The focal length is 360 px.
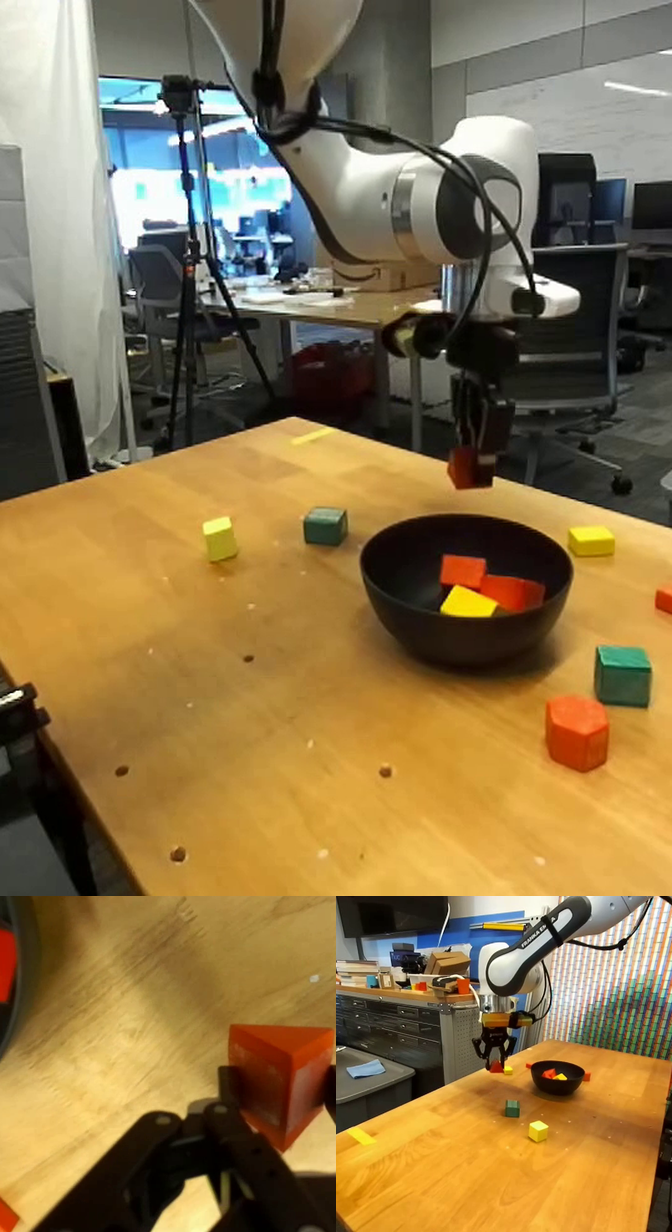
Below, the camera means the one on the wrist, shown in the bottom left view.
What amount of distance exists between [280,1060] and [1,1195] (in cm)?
23.9

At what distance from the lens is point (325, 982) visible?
204 millimetres

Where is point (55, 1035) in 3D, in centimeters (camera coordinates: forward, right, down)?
(23.8, -6.8, -1.8)

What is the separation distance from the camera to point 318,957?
0.20 m

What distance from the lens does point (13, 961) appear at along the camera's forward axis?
0.668ft

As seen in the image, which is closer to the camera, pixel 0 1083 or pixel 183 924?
pixel 183 924

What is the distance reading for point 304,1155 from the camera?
0.794ft

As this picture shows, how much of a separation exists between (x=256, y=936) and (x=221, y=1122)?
0.13 metres

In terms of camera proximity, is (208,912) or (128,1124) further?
(128,1124)

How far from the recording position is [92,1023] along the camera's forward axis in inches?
9.14

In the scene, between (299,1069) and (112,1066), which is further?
(112,1066)

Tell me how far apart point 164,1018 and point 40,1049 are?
0.08 m

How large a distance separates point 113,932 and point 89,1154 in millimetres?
148

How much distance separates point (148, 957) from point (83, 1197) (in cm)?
15.7

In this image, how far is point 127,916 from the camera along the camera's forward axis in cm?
20.9

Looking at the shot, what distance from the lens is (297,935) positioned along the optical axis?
7.82 inches

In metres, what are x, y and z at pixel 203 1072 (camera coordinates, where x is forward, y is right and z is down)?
(0.232, 0.023, 0.005)

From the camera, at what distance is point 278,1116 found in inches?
5.73

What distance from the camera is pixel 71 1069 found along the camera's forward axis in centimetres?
24.4

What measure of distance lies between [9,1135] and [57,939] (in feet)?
0.45

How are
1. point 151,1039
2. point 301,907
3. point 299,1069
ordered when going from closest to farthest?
point 299,1069 → point 301,907 → point 151,1039

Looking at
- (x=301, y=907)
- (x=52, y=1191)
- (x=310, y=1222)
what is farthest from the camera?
(x=52, y=1191)

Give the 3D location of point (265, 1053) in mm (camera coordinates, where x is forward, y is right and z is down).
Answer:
(144, 40, -4)
